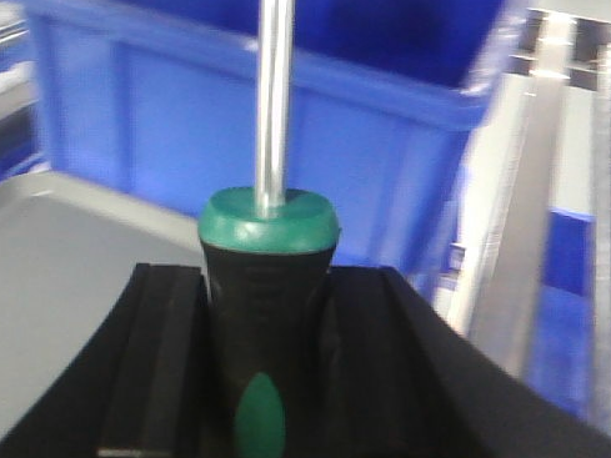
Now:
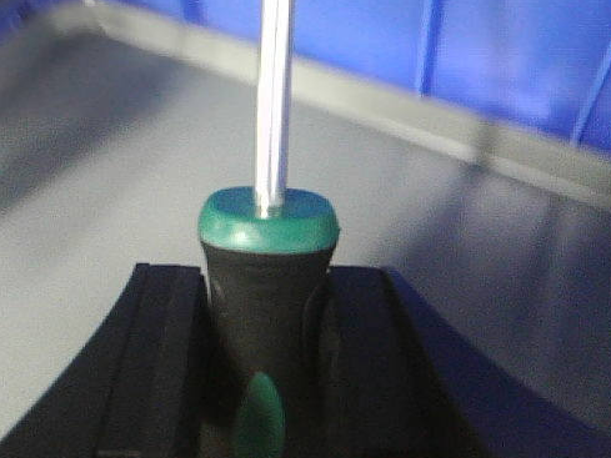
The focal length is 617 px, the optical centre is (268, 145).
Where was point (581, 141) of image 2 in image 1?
hidden
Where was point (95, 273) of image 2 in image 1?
[58, 354]
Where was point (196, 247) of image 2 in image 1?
hidden
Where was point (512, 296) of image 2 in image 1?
hidden
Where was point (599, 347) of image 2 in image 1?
hidden
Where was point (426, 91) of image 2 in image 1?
hidden
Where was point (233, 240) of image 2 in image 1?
moved
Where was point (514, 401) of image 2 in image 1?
on the gripper
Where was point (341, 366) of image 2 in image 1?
on the gripper
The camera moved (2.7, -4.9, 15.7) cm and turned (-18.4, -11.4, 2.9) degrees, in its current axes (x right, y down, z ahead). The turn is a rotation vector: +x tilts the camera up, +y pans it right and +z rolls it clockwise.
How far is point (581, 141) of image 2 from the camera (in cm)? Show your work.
Match in image 1: hidden, so can't triangulate
Estimated depth ≈ 25.1 cm
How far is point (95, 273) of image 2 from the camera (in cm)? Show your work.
Match in image 1: (58, 354)
Lens distortion: small
With the camera's turn undone = (58, 354) rotated by (18.4, 11.4, -2.9) degrees = (201, 150)
Disparity in y = 150 - 273 = -123 px
Pixels from centre = 150 - 145 = 5 px
Depth = (focal length × move down - pixels from centre × move ahead) / disparity = (617 × (-4.9) - 5 × 15.7) / (-123) = (-3023.3 - 78.5) / (-123) = -3101.8 / (-123) = 25.2 cm
